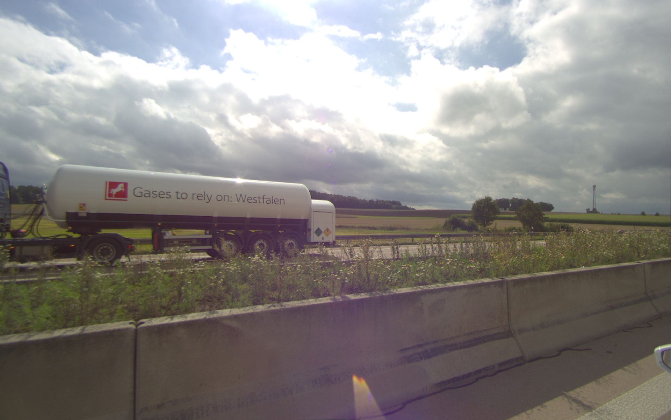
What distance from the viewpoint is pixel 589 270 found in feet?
15.5

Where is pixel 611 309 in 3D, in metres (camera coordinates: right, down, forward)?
(3.84, 1.31, 4.83)

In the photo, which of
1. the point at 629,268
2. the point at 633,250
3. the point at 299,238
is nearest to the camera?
the point at 629,268

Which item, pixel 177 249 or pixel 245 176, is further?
pixel 245 176

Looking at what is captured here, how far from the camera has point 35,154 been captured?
422 inches

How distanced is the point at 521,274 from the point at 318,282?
249 centimetres

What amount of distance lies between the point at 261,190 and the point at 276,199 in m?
0.73

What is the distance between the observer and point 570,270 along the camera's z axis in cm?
451

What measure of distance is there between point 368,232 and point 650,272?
764 inches

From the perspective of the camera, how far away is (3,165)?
10294 millimetres

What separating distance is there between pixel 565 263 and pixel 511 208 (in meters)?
76.3

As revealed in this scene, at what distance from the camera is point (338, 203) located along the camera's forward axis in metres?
16.4

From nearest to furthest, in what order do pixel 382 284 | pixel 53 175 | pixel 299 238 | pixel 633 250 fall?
pixel 382 284 < pixel 633 250 < pixel 53 175 < pixel 299 238

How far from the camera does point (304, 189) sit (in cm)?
1567

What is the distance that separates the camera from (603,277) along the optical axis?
16.2 feet

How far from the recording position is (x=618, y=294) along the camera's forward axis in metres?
5.09

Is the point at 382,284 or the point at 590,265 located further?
the point at 590,265

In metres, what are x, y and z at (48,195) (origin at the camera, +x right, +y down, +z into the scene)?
(-9.07, -0.52, 10.77)

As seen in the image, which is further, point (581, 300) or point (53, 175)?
point (53, 175)

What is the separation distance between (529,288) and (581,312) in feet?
3.70

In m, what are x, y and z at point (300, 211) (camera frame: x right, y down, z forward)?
(-1.68, -0.06, 15.44)

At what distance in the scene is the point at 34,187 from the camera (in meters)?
10.6

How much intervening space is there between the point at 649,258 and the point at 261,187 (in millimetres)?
12358
